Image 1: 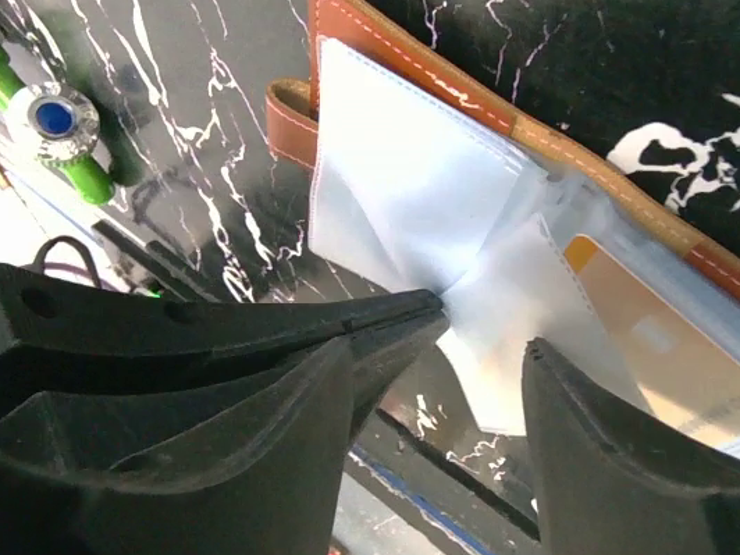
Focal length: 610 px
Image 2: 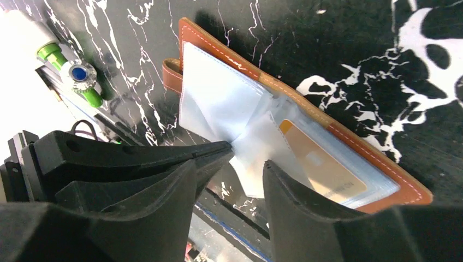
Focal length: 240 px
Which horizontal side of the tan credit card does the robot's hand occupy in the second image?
left
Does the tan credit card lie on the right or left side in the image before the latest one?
right
